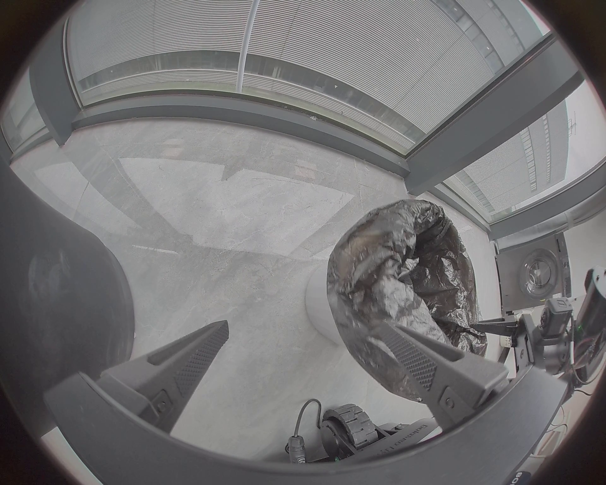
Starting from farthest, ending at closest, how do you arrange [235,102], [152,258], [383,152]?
[383,152], [235,102], [152,258]

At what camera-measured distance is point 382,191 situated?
0.506m

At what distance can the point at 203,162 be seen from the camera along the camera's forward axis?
33.4cm

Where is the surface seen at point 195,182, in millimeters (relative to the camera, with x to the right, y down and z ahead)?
(-241, -138, 317)

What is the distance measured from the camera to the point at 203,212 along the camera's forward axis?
308 millimetres

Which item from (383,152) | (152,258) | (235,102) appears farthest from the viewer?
(383,152)

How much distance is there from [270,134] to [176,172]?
0.275m

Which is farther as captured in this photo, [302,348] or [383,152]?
[383,152]

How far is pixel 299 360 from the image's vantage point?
287 millimetres

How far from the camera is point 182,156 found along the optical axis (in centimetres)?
32.0

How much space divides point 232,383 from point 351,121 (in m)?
0.781

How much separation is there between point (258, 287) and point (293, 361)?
0.164m

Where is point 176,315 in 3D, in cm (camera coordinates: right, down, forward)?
(-23.0, 13.3, 24.0)

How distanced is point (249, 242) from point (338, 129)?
455 millimetres

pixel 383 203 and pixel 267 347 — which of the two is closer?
pixel 267 347

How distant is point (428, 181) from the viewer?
1.569 feet

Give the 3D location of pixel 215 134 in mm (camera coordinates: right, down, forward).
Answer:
(-237, -297, 365)

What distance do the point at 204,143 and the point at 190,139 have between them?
0.049 m

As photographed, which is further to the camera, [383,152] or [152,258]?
[383,152]

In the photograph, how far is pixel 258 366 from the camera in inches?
10.29

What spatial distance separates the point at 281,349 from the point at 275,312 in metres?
0.076

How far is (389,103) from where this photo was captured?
41.5 centimetres

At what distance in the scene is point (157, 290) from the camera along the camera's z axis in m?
0.239
